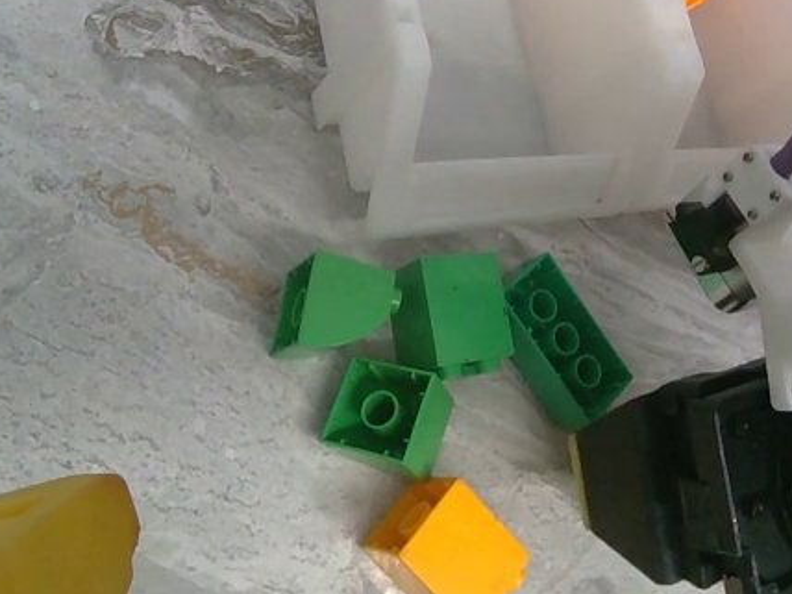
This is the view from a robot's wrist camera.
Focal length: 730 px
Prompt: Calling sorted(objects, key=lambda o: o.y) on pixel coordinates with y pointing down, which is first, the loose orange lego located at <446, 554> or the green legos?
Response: the green legos

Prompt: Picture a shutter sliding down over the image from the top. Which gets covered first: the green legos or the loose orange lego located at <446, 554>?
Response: the green legos

